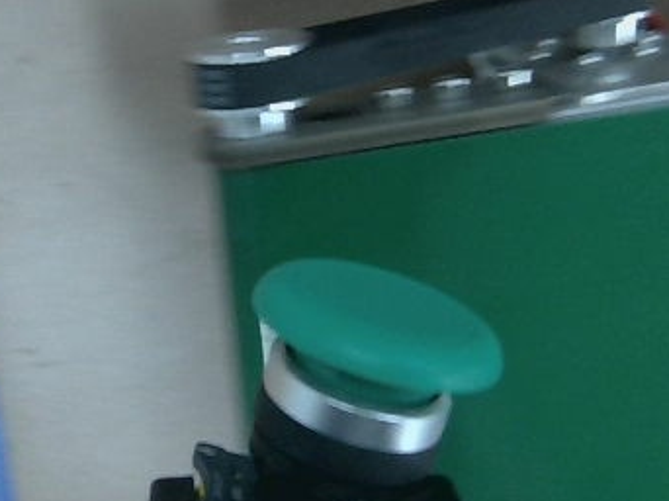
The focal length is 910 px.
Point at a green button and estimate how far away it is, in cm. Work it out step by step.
Pixel: (376, 337)
Edges: (253, 301), (499, 373)
Size in the image = sqrt((499 - 253)^2 + (373 - 301)^2) = 256 px
Actual size: about 4.3 cm
Depth = focal length * actual size / size in the image = 910 * 4.3 / 256 = 15.3 cm
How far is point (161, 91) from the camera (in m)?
0.28
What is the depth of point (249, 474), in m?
0.15
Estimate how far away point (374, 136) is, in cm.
21.3
